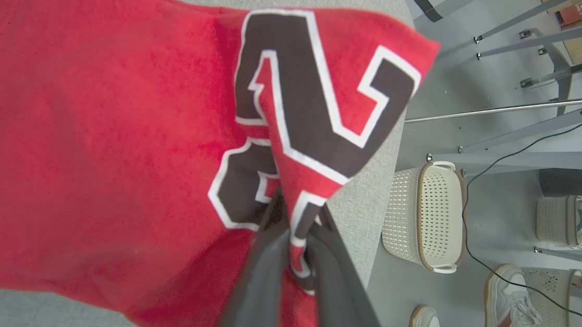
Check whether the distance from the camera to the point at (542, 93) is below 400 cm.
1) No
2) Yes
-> 2
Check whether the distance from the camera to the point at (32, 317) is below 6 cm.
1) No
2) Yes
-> 1
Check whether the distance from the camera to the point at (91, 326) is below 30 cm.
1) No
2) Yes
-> 2
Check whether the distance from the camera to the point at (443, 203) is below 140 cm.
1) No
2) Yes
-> 2
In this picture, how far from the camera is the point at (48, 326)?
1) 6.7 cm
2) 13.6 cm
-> 2
